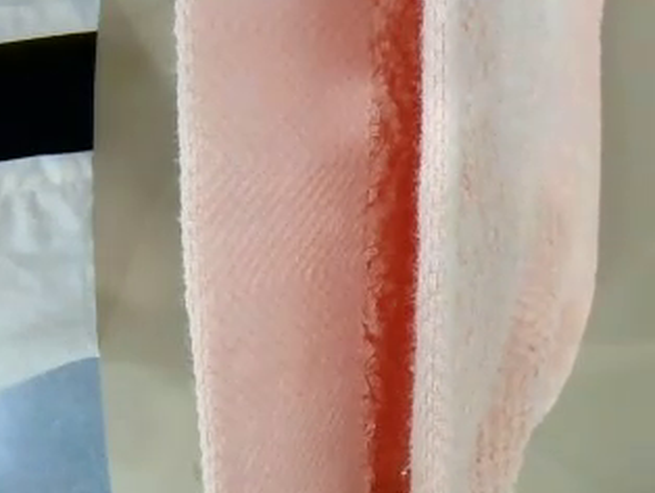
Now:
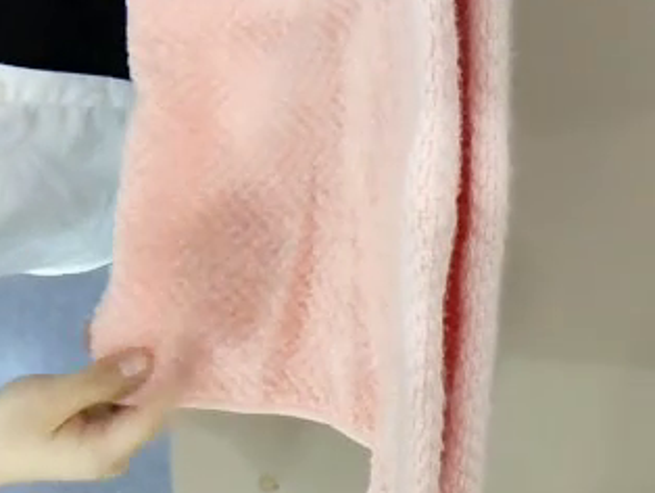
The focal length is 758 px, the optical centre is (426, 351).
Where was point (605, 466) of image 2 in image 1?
[544, 445]
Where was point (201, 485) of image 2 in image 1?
[140, 476]
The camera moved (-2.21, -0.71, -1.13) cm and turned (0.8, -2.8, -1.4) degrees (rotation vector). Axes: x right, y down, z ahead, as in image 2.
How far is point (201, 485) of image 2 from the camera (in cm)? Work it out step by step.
Same point in image 1: (140, 476)
Lens distortion: too large to triangulate
Depth ≈ 64.9 cm
